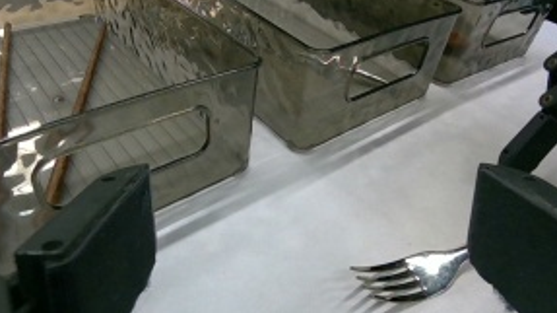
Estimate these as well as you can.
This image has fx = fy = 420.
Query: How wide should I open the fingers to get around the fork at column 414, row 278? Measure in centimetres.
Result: Approx. 2.4 cm.
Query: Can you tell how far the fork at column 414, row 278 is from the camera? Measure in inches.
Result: Approx. 8.6 in.
